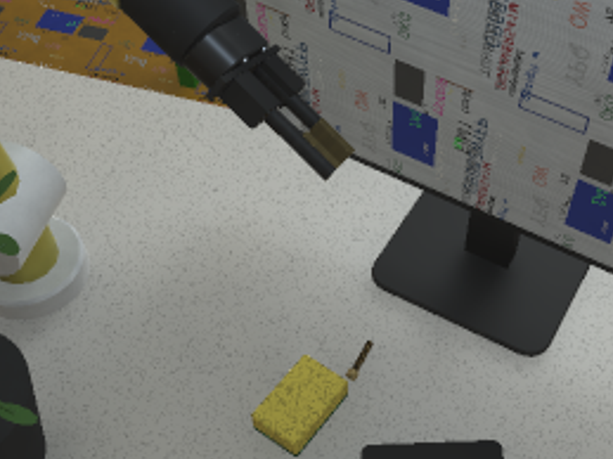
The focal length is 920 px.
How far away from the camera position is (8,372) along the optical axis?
85.1 cm

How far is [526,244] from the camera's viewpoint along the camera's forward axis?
41.33 inches

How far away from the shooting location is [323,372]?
941 millimetres

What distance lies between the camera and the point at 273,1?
2.990ft

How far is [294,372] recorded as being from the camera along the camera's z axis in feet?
3.095

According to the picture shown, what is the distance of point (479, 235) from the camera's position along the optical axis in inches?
39.92

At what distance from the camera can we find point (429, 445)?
2.986 feet

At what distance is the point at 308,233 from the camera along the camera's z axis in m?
1.088

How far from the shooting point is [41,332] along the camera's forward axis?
1026 millimetres
